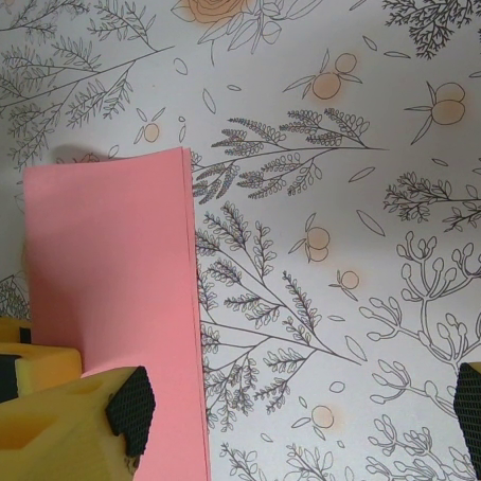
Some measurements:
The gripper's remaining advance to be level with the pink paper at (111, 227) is one hundred seventeen millimetres.
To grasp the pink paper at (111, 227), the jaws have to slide left.
